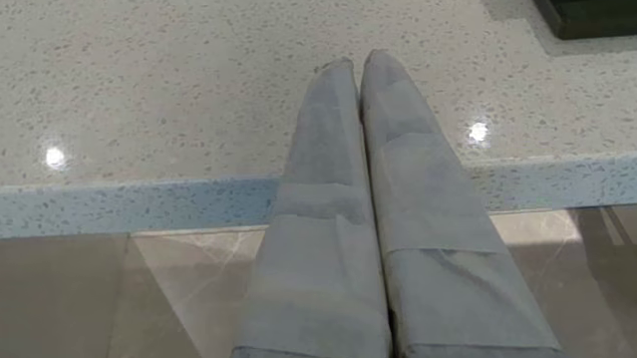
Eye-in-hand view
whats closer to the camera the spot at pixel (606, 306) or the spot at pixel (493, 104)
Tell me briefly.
Looks like the spot at pixel (493, 104).
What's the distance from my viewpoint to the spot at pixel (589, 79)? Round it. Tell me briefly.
The spot at pixel (589, 79) sits about 0.35 m away.
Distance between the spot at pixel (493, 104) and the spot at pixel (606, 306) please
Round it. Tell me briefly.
Around 1.01 m, point to point.
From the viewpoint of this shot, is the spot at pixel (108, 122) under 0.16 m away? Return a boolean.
False
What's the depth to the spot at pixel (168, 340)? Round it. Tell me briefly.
The spot at pixel (168, 340) sits about 1.20 m away.
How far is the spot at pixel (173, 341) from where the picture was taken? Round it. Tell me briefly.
Estimated at 1.20 m.
